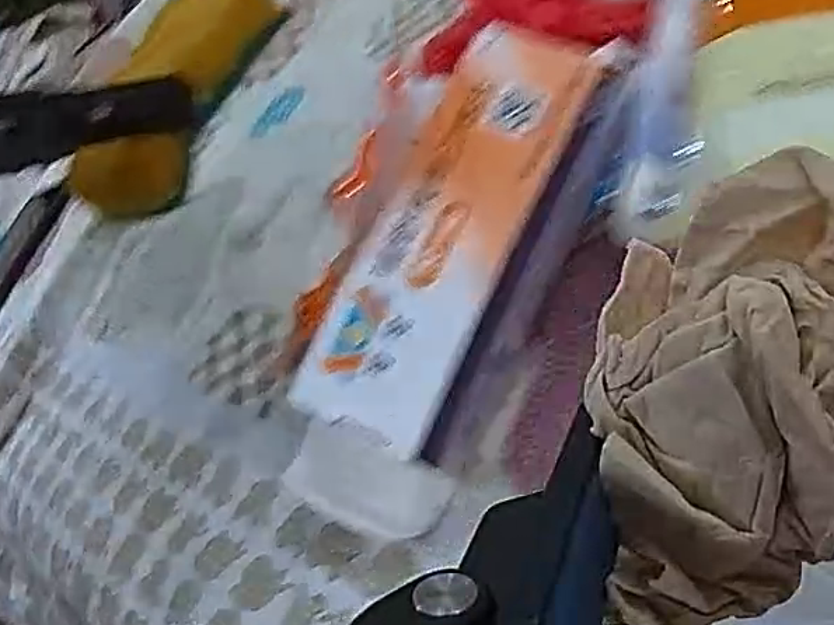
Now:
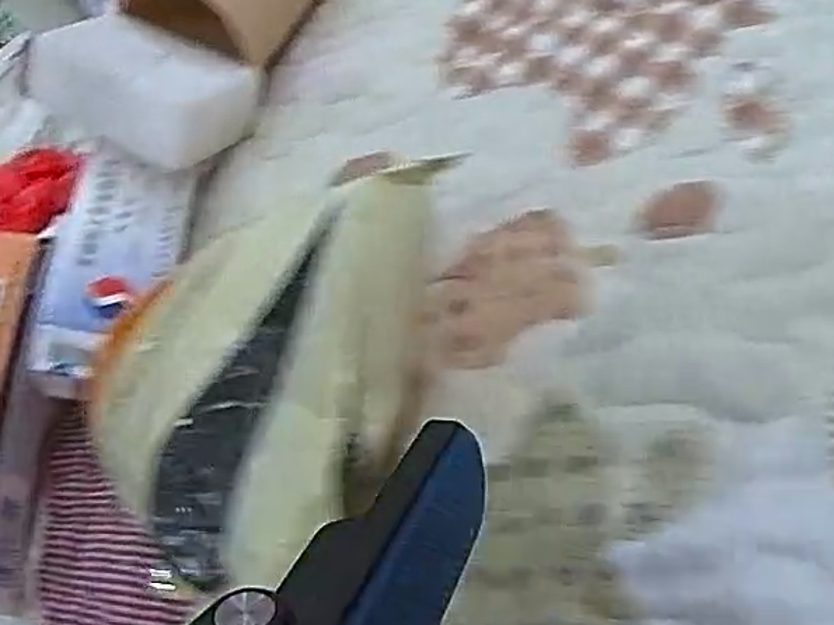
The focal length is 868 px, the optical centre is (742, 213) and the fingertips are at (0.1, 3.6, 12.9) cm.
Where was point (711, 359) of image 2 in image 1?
out of view
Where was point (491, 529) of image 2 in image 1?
out of view
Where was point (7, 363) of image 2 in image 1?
[544, 190]
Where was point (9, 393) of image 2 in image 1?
[542, 224]
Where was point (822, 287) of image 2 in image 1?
out of view
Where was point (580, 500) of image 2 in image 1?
out of view
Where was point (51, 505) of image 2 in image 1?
[540, 365]
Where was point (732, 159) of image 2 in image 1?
out of view
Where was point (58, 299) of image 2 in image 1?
[650, 131]
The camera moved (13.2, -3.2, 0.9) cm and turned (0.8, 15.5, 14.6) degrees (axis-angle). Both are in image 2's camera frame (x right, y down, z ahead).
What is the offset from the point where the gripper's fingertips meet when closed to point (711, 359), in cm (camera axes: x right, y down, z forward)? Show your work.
Match in image 1: out of view, so can't triangulate
Depth by eye: about 19.1 cm
Right of the camera = (x - centre x) * depth / focal length = (711 - 742) * 19.1 / 868 = -0.7 cm
Down from the camera = (y - centre y) * depth / focal length = (359 - 213) * 19.1 / 868 = 3.2 cm
From the fingertips = (right, down, depth) - fingertips = (-0.7, 3.2, 19.1) - (0.1, 3.6, 12.9) = (-0.8, -0.4, 6.2) cm
If I closed now, would that point be between the fingertips? no
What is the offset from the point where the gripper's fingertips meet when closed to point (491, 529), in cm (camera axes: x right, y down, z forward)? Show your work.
Match in image 1: out of view, so can't triangulate
Depth by eye: about 17.7 cm
Right of the camera: about -5.5 cm
Down from the camera: about 7.0 cm
From the fingertips = (right, down, depth) - fingertips = (-5.5, 7.0, 17.7) - (0.1, 3.6, 12.9) = (-5.6, 3.4, 4.8) cm
If I closed now, would that point be between the fingertips? no
